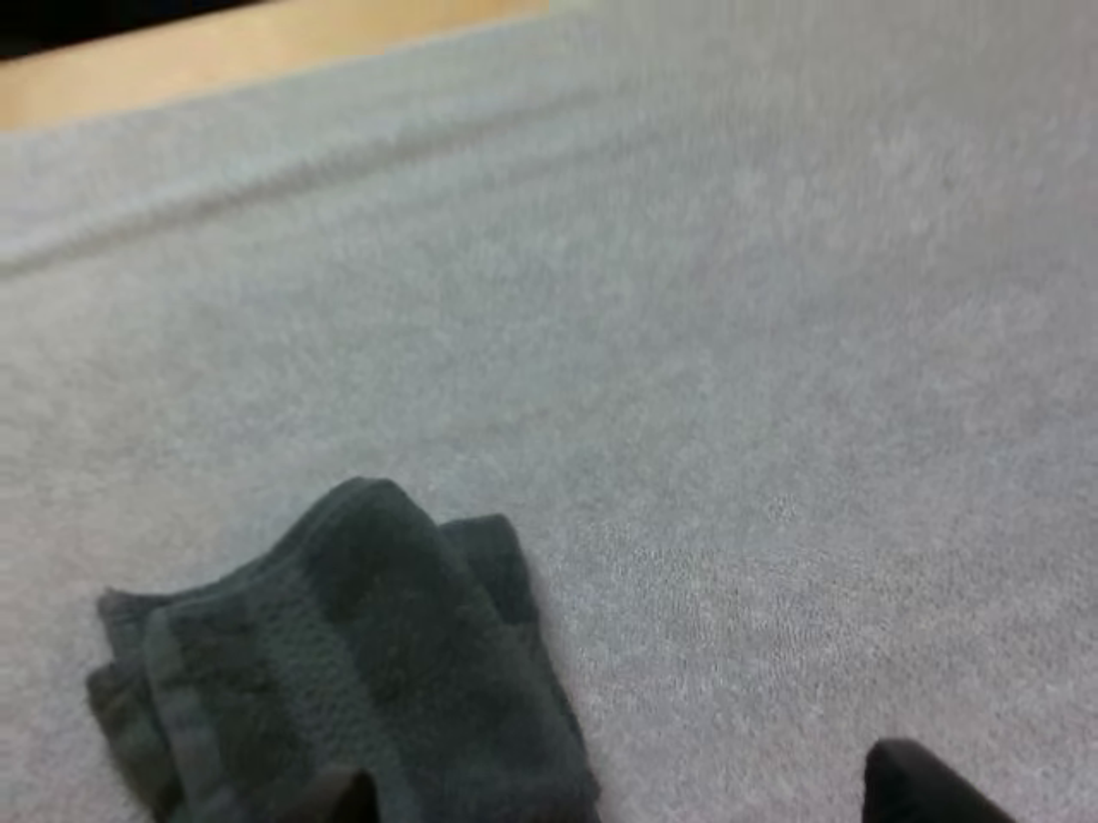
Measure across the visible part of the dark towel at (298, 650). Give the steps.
True size ≈ 16.3 cm
Edges: (112, 650), (546, 650)
Size in pixels = 546 - 112 = 434 px
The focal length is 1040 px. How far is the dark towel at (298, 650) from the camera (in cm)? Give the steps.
Depth = focal length * true size / size in pixels = 1040 * 16.3 / 434 = 39.1 cm
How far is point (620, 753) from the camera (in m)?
0.386
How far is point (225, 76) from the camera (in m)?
0.517
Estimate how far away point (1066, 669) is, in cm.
39.7
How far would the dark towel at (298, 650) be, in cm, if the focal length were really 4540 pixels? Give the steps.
Depth = focal length * true size / size in pixels = 4540 * 16.3 / 434 = 170.5 cm
